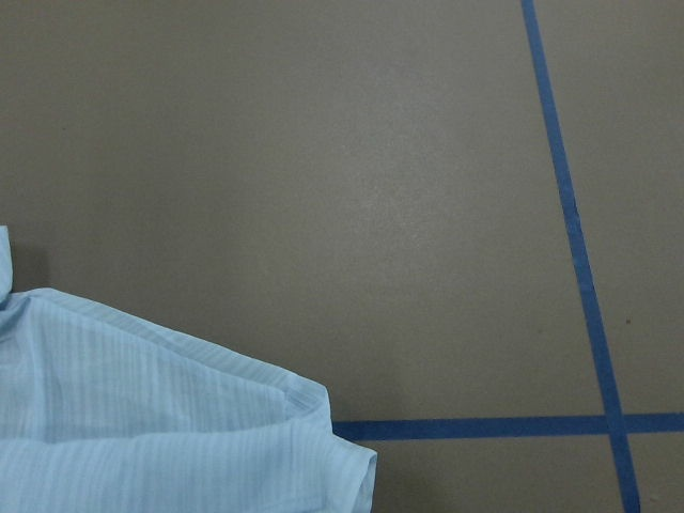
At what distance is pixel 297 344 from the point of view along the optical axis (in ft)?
0.899

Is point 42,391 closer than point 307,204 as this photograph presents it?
Yes

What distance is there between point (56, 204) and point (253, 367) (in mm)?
156

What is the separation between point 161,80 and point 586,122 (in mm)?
294

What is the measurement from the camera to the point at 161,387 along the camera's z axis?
10.23 inches

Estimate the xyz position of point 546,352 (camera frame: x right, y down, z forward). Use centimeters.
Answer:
(11.6, 5.5, 28.1)

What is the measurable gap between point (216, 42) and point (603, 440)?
350 millimetres

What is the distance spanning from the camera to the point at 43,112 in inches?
12.55

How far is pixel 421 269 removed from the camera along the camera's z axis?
295 millimetres

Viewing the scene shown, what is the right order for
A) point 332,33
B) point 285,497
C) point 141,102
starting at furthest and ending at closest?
point 332,33
point 141,102
point 285,497

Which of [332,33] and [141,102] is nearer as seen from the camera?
[141,102]

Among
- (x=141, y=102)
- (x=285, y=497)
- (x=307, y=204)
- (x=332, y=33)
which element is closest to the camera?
(x=285, y=497)

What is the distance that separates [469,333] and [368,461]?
98mm

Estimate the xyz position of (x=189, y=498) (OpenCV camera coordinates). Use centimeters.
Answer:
(-7.5, 11.9, 24.1)

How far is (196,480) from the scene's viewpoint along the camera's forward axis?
24.4cm

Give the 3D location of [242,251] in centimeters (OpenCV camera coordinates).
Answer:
(-6.0, -0.2, 29.2)

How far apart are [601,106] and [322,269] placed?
23.5cm

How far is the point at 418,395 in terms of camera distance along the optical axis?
268 millimetres

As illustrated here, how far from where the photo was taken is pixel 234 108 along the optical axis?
330 millimetres

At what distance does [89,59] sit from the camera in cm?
33.7

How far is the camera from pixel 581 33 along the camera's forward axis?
377 millimetres

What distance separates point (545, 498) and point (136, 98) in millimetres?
340

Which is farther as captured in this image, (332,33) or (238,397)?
(332,33)
